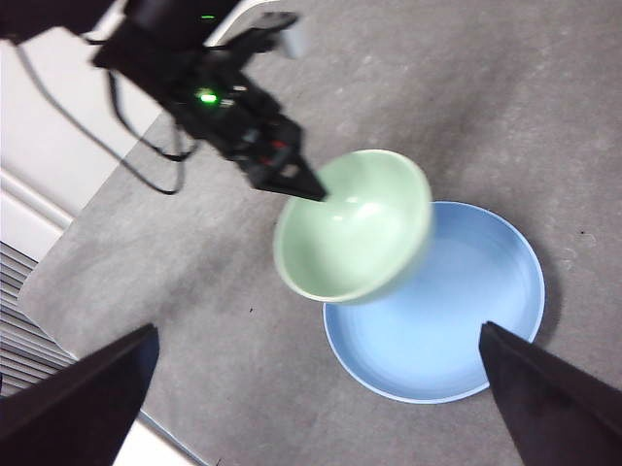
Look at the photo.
[request] How far in front of the tool tip does the green bowl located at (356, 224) sit along the gripper's axis, ignoring sideways offset, in mm? A rough figure will do.
[reply] ~286 millimetres
[request] How far off are the gripper fingertips from the blue plate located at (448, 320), in mm? A rough figure will do.
[reply] ~300 millimetres
[request] Which way must you shift to be aligned with the green bowl: left or right?
[reply] right
